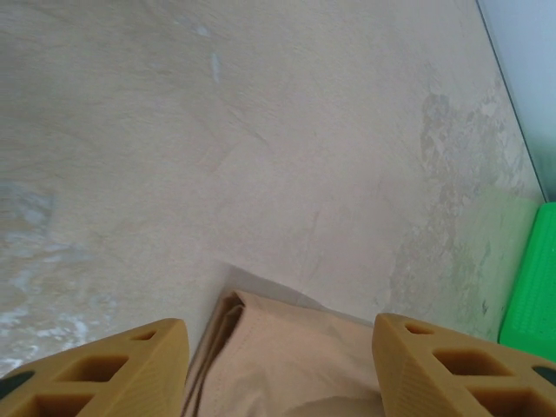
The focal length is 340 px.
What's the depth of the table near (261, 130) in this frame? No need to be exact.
19 centimetres
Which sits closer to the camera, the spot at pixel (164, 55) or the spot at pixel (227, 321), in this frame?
the spot at pixel (164, 55)
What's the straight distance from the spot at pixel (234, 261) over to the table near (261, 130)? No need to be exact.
7 centimetres
